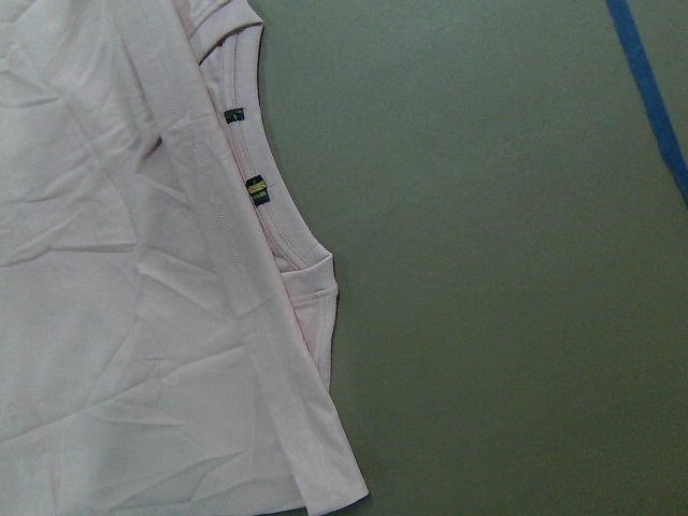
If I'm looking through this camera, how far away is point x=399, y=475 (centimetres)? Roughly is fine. About 32 cm
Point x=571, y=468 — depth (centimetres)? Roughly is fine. About 29 cm
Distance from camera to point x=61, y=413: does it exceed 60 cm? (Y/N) N
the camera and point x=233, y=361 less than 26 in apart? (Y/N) Y
